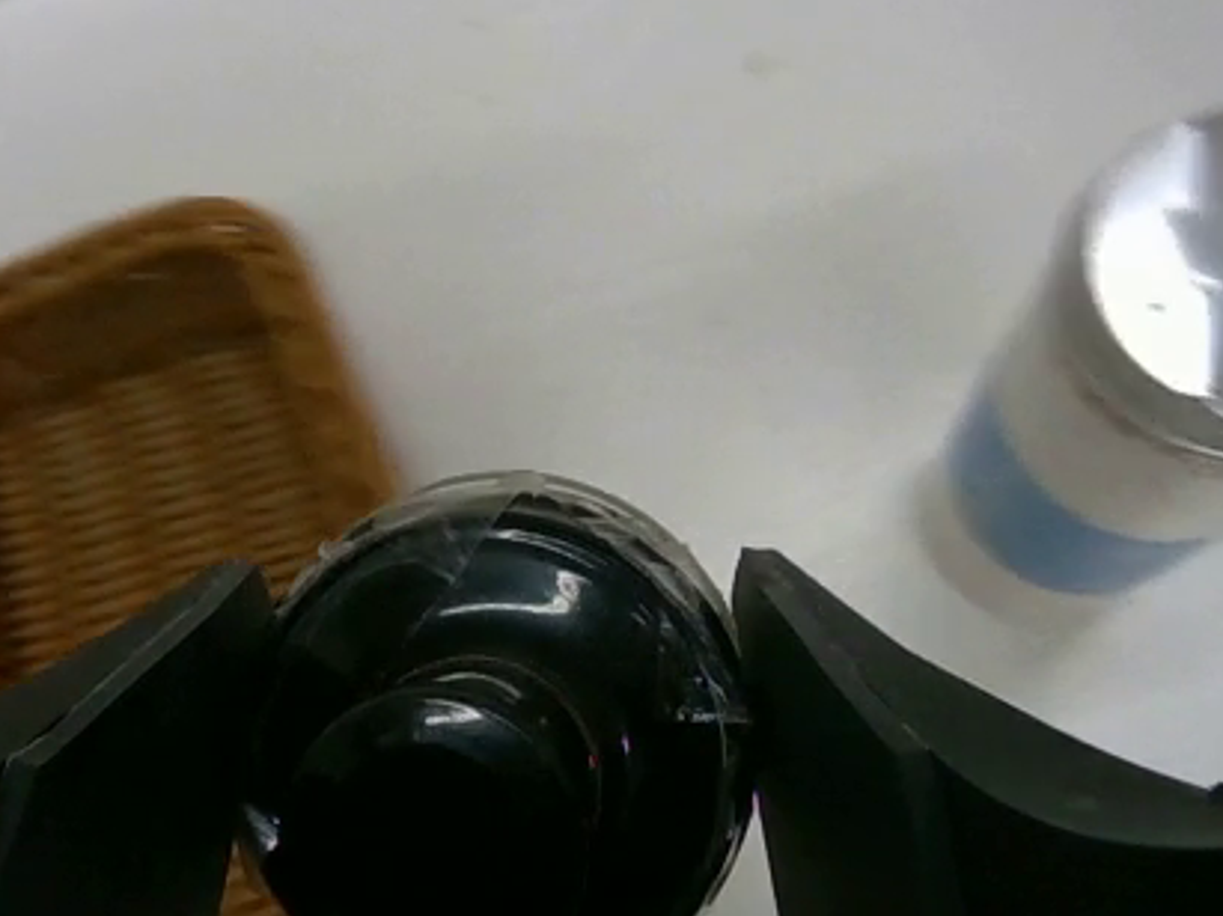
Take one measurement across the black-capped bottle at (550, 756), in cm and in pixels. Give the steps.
Physical span: about 5.1 cm
Edges: (268, 700), (750, 796)
Span in pixels = sqrt((750 - 268)^2 + (796 - 700)^2) = 491 px
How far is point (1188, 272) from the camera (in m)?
0.176
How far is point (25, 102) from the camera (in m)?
0.415
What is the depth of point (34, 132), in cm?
40.9
